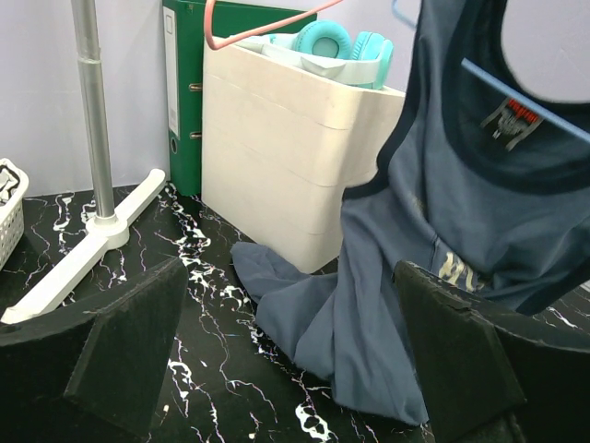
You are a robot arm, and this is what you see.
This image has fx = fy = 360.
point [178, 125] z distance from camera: 0.599 m.
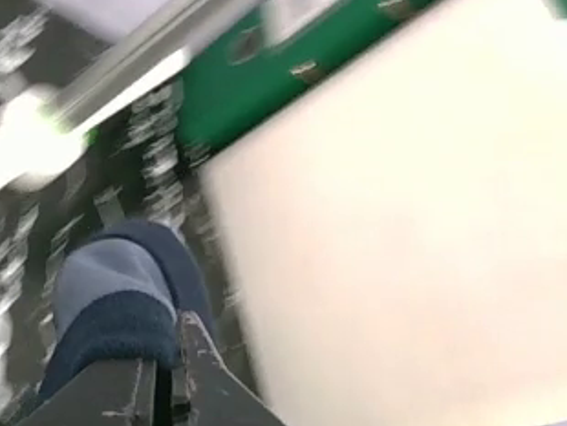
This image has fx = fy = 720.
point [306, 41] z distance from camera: 0.530 m.
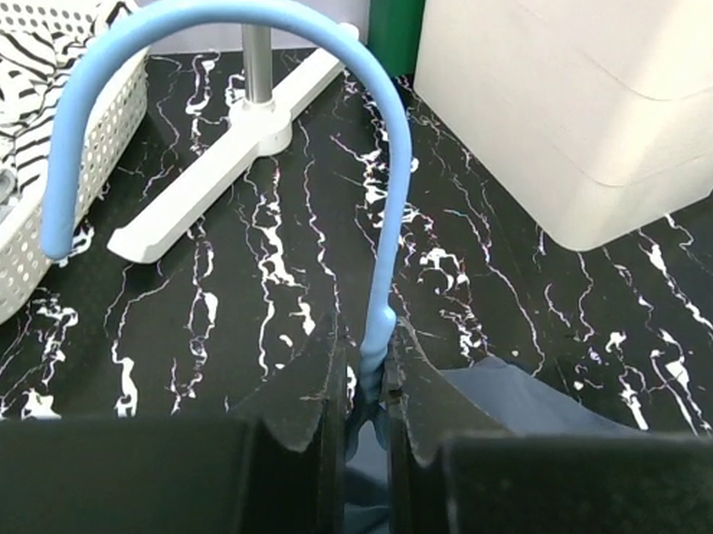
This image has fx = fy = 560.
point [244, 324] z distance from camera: 0.413 m.
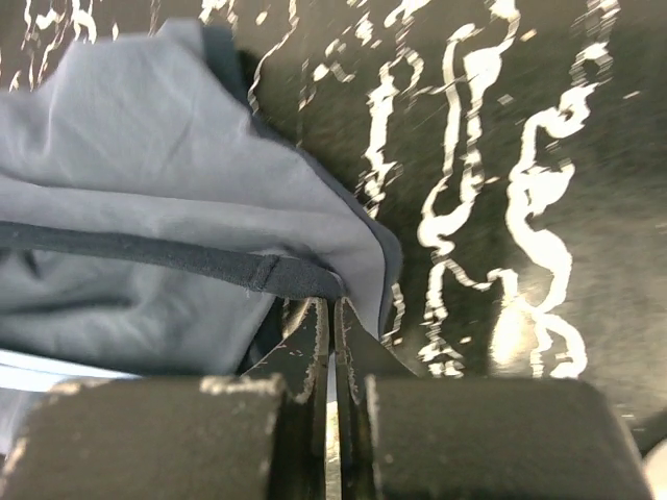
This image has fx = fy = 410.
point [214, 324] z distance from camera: 0.207 m.
